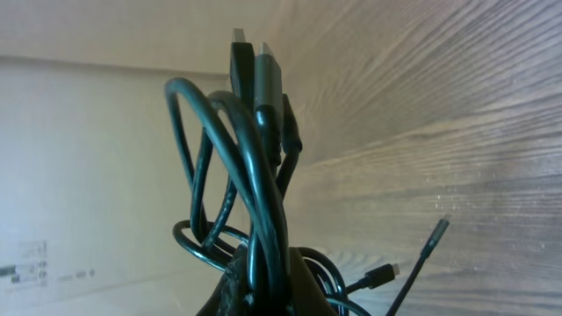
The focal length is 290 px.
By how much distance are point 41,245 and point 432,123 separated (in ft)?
3.061

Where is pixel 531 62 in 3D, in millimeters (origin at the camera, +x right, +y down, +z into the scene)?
(218, -81, 244)

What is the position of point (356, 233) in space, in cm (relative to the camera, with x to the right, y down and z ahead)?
(12.5, 12.4, 46.1)

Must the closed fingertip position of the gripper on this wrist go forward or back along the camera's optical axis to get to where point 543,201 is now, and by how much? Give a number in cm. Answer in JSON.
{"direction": "forward", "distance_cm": 14.9}

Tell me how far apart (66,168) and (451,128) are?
0.921 metres

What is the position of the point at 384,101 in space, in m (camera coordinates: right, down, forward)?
(0.144, -0.075, 0.389)

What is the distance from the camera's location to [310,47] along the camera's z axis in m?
0.531

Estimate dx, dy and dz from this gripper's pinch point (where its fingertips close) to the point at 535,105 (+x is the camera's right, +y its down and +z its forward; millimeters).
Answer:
(222, -79, 149)

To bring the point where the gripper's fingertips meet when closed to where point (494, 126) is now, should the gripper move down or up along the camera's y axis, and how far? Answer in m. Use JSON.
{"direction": "up", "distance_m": 0.064}

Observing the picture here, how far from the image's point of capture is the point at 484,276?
11.46 inches

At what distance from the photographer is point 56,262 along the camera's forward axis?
74.0 centimetres

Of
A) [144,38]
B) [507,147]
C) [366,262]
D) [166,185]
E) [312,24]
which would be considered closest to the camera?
[507,147]

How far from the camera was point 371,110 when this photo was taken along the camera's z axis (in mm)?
411

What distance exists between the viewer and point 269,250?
7.1 cm

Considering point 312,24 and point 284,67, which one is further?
point 284,67

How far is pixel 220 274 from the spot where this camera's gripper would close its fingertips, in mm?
884

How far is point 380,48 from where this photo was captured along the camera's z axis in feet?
1.267

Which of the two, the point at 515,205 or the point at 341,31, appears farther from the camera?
the point at 341,31

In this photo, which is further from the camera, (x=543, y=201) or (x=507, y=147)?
(x=507, y=147)

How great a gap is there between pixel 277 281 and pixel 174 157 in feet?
2.980

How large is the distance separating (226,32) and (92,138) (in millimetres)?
497

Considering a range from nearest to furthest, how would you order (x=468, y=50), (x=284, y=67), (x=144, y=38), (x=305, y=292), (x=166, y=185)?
(x=305, y=292) → (x=468, y=50) → (x=284, y=67) → (x=144, y=38) → (x=166, y=185)

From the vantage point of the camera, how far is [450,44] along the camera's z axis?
302 millimetres

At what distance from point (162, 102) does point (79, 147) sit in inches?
10.61

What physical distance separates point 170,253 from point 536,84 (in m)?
0.891

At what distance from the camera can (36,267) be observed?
0.722 m

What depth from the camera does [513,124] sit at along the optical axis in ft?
0.848
